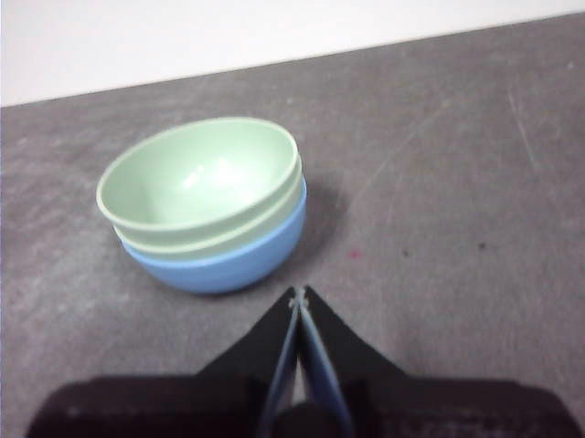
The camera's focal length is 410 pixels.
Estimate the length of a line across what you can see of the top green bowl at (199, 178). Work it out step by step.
True size ≈ 12.9 cm
Edges: (102, 212), (296, 148)
Size in pixels = √((296 − 102)² + (212 − 148)²) = 204 px
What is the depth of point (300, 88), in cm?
61.0
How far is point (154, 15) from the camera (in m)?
0.687
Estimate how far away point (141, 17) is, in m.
0.691
